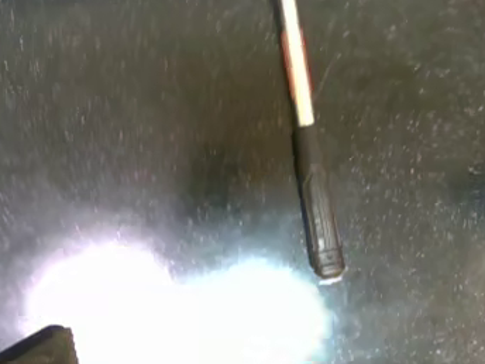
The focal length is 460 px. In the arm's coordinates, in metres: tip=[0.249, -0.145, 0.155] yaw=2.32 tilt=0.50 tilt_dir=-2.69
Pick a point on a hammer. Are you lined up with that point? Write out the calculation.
Hammer: pixel (297, 102)
Going straight down, the gripper lands at: (244, 240)
Error right in the image ≈ 0.027 m
Error up in the image ≈ 0.076 m
Image right, in the arm's axes = (cos(yaw), sin(yaw)) = (cos(2.32), sin(2.32)) = (-0.681, 0.732)
Image up, in the arm's axes = (-sin(yaw), cos(yaw)) = (-0.732, -0.681)
Move = error right · image right + error up · image up = 0.027 · (-0.681, 0.732) + 0.076 · (-0.732, -0.681) = (-0.074, -0.032) m
Target = tip + move = (0.249, -0.145) + (-0.074, -0.032) = (0.175, -0.177) m
Length of the move = √((-0.074)² + (-0.032)²) = 0.081 m
Lined up (within 0.02 m)? 0.081 ≥ 0.02, so no
